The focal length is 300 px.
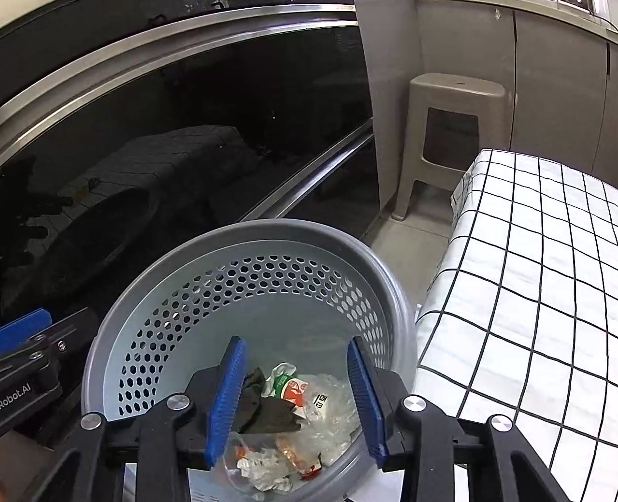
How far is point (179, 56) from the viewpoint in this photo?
0.262 meters

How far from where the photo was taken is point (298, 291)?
31.7cm

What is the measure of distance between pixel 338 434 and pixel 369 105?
26.41 inches

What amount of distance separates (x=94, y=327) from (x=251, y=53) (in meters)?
0.382

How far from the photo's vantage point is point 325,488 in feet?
0.352

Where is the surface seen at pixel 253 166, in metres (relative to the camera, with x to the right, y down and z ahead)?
(-0.080, -0.125, 0.421)

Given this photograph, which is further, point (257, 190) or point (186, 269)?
point (257, 190)

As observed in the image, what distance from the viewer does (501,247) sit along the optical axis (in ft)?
0.771

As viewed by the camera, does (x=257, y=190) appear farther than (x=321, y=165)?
No

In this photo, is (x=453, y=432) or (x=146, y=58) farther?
(x=146, y=58)

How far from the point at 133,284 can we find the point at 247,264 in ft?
0.398

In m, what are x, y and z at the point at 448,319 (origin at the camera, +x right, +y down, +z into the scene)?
(0.101, 0.047, 0.194)

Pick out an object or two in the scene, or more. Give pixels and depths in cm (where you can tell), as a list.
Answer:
- white checked cloth (559, 287)
- beige plastic stool (453, 127): 69.7 cm
- steel handle (313, 166): 53.8 cm

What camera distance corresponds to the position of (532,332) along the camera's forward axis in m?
0.168

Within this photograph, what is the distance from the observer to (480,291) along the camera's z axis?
20.5 cm

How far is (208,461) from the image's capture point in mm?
58

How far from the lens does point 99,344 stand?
0.206m

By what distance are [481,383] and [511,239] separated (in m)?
0.155
